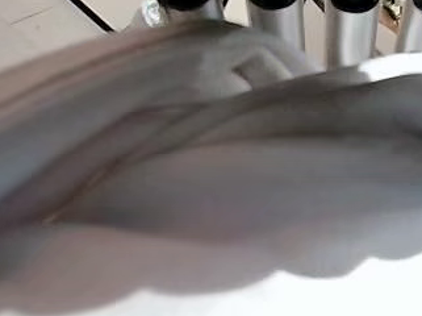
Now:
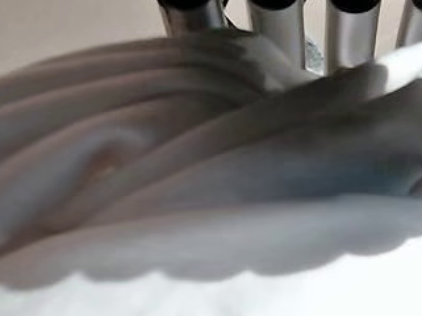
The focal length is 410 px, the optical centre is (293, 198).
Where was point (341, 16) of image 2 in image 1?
on the gripper
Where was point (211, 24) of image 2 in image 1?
on the gripper
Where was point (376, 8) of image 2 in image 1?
on the gripper
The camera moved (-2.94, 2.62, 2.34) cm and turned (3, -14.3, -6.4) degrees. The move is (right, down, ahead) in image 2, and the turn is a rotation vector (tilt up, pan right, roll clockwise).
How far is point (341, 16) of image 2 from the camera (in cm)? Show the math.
Same point in image 1: it moves with the camera, so can't triangulate
Estimated depth ~ 12.7 cm
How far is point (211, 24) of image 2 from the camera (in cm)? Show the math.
Same point in image 1: it moves with the camera, so can't triangulate
Estimated depth ~ 11.8 cm
